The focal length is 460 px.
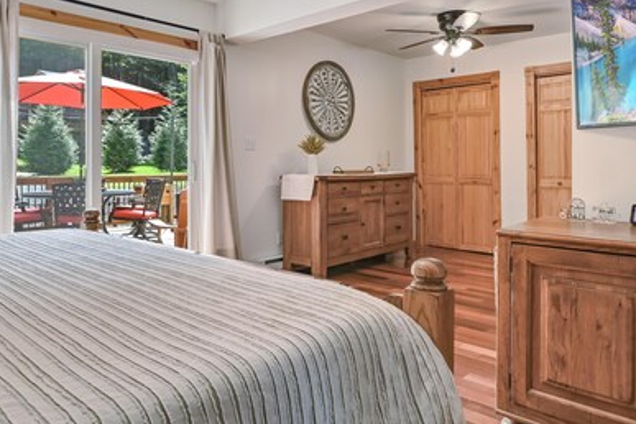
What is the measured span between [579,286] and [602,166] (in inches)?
28.0

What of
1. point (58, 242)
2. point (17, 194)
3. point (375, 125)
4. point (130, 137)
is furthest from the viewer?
point (375, 125)

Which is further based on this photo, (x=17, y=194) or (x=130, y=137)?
(x=130, y=137)

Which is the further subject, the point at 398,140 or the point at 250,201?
the point at 398,140

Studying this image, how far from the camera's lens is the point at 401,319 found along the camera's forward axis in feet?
3.48

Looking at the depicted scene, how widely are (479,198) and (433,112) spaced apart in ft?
3.77

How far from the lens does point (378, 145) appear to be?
5483 millimetres

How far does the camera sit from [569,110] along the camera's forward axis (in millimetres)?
4579

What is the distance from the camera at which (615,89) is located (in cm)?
192

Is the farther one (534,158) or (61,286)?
(534,158)

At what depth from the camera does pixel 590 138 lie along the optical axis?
2161 mm

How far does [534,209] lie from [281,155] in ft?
8.78

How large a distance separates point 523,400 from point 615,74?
134 centimetres

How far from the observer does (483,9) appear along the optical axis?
3807 millimetres

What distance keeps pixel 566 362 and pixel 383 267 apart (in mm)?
2981

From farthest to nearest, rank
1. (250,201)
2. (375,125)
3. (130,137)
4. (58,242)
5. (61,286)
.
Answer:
(375,125)
(250,201)
(130,137)
(58,242)
(61,286)

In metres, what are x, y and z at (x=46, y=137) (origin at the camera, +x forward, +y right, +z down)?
(2.92, -1.84, -0.51)

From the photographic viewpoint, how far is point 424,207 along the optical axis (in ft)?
18.9

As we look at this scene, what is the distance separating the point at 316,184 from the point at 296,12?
1457 millimetres

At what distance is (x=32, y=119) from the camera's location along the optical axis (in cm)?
284

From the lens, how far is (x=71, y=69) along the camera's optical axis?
118 inches

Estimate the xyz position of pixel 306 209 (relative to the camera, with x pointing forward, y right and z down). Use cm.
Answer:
(417, -12, -4)

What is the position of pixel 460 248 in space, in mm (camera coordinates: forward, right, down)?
(5492, 1621, 387)
